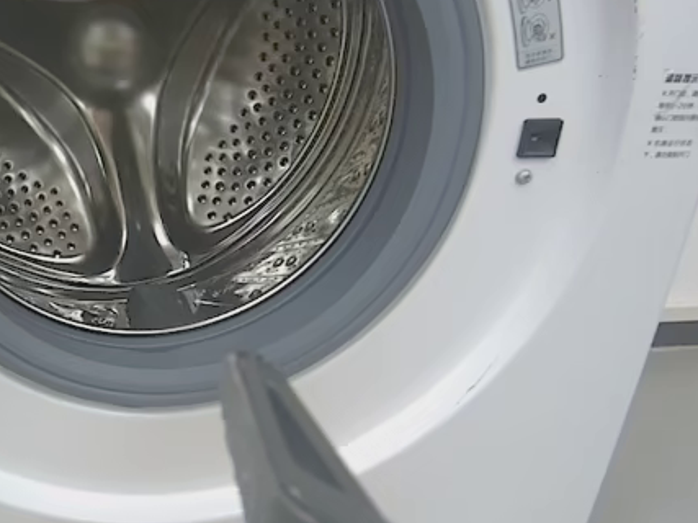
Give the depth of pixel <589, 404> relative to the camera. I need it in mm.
588 mm
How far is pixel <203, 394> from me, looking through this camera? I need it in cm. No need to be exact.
51 cm
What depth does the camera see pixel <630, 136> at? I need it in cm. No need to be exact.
51 cm
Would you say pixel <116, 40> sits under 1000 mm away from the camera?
yes
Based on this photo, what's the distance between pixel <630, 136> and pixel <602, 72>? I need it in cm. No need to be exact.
4 cm
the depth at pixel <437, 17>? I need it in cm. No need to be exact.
47 cm
